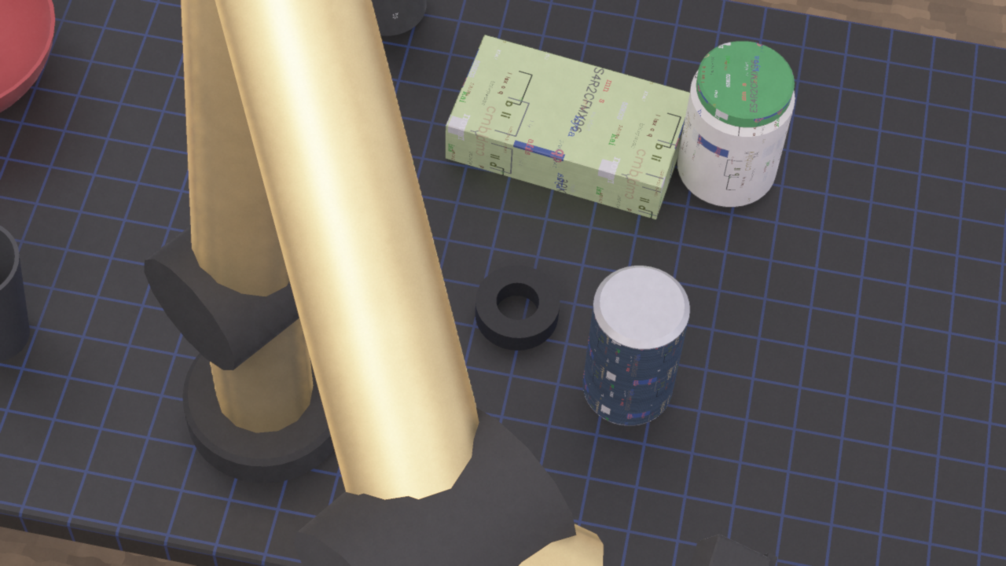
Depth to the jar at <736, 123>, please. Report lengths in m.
1.46 metres
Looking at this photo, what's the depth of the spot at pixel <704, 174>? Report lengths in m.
1.52 metres
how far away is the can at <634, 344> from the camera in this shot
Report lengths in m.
1.35 metres
